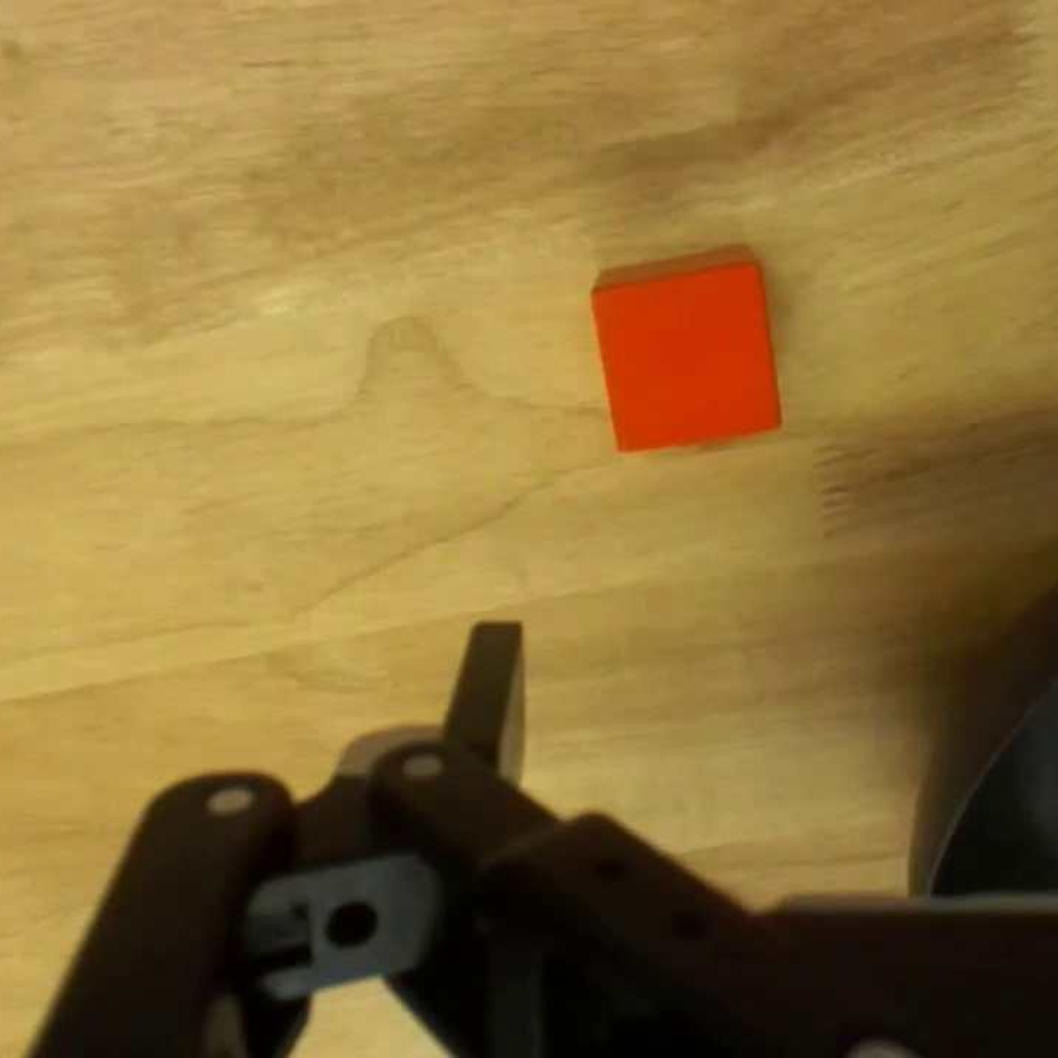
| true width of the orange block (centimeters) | 3.2 |
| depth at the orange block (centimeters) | 20.3 |
